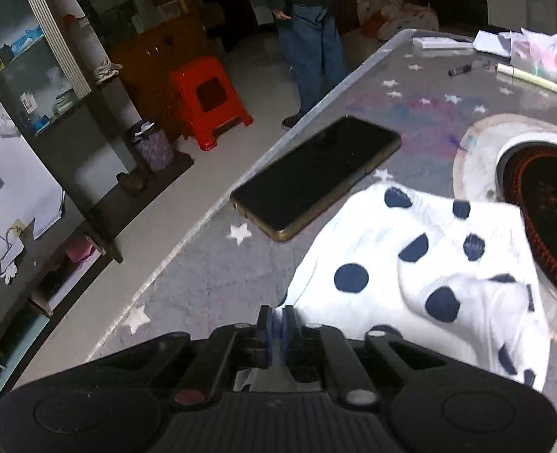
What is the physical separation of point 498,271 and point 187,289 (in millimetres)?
211

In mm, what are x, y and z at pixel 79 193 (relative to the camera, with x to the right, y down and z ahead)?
(-1113, -198, 1355)

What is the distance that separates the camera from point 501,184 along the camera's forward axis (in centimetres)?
20.2

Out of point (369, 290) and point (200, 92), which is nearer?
point (369, 290)

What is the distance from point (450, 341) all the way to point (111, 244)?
143.2cm

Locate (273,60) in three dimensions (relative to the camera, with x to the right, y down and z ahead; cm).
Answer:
(-4.3, -172.9, 267.6)

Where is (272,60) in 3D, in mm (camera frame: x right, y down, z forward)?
(-59, -1722, 2672)

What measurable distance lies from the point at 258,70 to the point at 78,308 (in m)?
2.486

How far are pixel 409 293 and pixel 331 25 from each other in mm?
1463

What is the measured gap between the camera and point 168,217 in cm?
135.2

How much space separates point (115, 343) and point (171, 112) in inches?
71.56

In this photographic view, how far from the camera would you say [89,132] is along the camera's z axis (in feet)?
4.307

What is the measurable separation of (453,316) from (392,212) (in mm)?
73

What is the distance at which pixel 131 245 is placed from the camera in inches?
50.79

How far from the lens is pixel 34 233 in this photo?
1102 mm

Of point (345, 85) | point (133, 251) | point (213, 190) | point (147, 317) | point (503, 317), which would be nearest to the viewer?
point (503, 317)

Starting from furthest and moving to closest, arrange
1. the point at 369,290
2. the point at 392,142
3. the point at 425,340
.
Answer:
1. the point at 392,142
2. the point at 369,290
3. the point at 425,340

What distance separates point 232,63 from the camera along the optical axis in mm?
2971

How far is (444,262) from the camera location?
14.4 centimetres

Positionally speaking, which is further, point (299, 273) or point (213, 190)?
point (213, 190)

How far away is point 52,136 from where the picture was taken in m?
1.125

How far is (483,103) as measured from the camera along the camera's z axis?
11.32 inches

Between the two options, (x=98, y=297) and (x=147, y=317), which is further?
(x=98, y=297)
